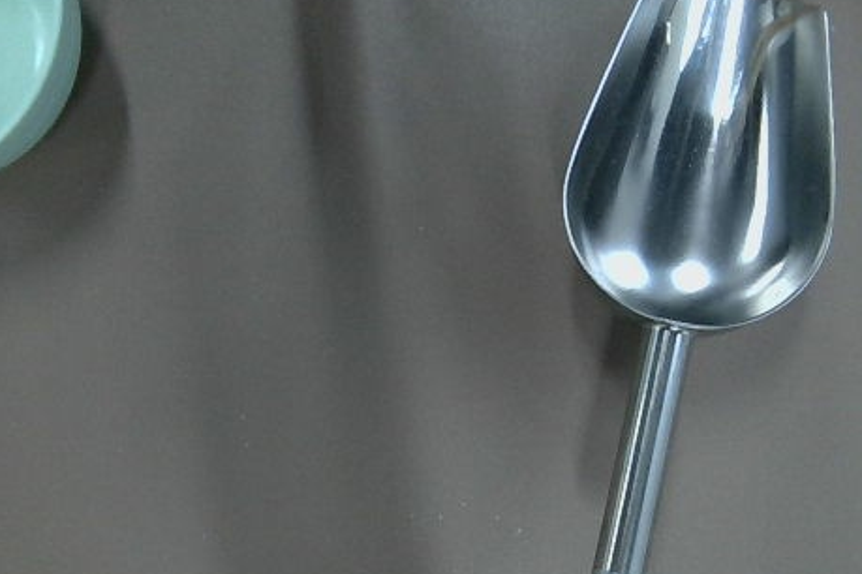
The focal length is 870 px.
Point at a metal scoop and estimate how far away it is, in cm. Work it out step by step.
Position in the image: (699, 186)
Edge pixels: (596, 282), (808, 282)
Apparent size = 808 − 596 = 212 px
Actual size ≈ 7.5 cm
Distance = focal length × actual size / apparent size = 870 × 7.5 / 212 = 30.8 cm
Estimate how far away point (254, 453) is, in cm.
37.0
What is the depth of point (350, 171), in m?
0.364
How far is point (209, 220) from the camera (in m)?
0.370
